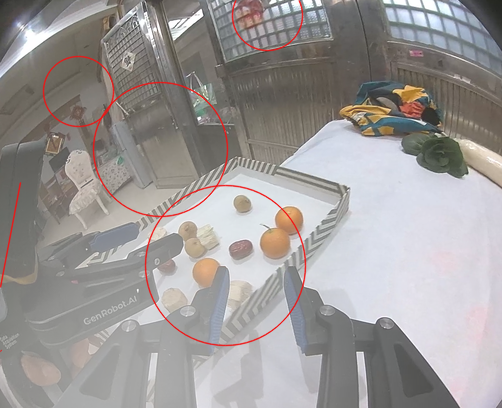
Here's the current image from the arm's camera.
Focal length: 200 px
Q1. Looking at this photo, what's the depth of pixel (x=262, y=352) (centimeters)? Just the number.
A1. 13.6

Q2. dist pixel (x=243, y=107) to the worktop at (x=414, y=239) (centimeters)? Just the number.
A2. 108.8

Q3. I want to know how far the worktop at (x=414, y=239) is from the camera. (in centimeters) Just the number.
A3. 18.2

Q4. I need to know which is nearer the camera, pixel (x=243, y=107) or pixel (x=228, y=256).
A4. pixel (x=228, y=256)

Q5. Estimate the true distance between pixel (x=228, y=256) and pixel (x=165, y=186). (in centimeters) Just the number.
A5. 235.5

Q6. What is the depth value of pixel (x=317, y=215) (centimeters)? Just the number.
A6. 25.3

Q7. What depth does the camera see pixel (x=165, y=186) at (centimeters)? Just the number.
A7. 232.8

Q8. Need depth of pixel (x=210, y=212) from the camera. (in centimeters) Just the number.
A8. 31.0

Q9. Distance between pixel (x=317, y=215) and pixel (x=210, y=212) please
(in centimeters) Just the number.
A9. 16.1

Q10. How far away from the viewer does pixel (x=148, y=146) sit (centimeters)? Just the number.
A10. 204.0

